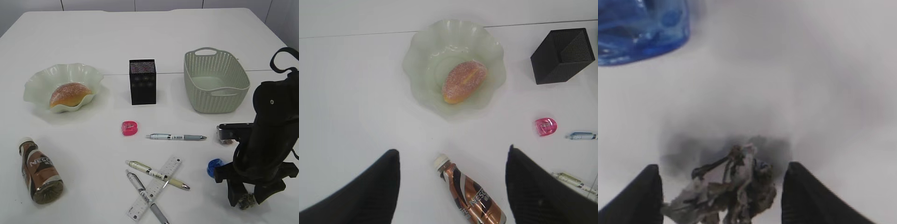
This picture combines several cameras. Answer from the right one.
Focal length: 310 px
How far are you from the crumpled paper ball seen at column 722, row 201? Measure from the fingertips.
1.5 cm
